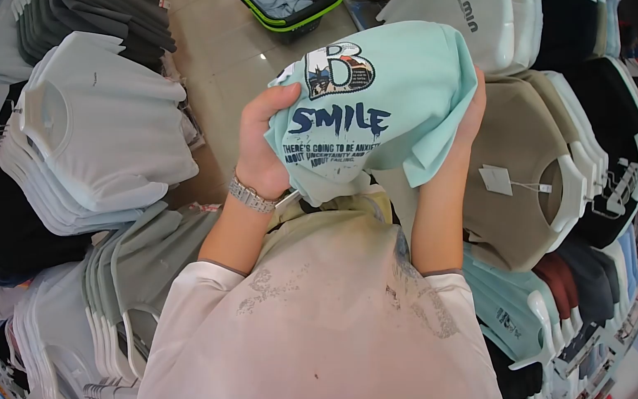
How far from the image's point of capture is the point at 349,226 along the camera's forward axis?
36.3cm

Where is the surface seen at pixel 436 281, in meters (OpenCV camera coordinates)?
(0.174, 0.119, 0.333)

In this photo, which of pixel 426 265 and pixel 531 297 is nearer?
pixel 426 265

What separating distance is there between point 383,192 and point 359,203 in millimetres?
145

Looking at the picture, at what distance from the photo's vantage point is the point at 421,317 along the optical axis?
0.256 m

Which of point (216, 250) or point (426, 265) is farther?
point (426, 265)

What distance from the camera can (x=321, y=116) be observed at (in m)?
0.177

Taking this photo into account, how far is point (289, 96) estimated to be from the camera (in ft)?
0.586

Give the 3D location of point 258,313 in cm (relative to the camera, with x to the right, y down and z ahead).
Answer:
(-6.0, 11.1, 22.7)

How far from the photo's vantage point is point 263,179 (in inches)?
9.62

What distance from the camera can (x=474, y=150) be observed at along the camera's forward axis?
595 mm

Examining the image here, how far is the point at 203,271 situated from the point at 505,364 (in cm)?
117.2

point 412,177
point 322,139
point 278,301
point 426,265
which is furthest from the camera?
point 426,265

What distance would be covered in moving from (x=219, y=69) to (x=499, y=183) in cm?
145.0

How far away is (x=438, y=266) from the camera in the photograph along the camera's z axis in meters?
0.334

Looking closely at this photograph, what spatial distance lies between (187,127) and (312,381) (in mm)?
1265

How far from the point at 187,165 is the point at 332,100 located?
0.805 m

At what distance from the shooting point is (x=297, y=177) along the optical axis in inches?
8.40

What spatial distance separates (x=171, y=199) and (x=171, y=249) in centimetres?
154.9

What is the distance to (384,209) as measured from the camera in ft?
1.735

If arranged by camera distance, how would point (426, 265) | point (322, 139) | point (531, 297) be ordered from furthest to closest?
1. point (531, 297)
2. point (426, 265)
3. point (322, 139)

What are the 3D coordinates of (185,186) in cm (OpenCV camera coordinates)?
(-108.4, -11.0, 185.8)

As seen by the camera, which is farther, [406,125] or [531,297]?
[531,297]
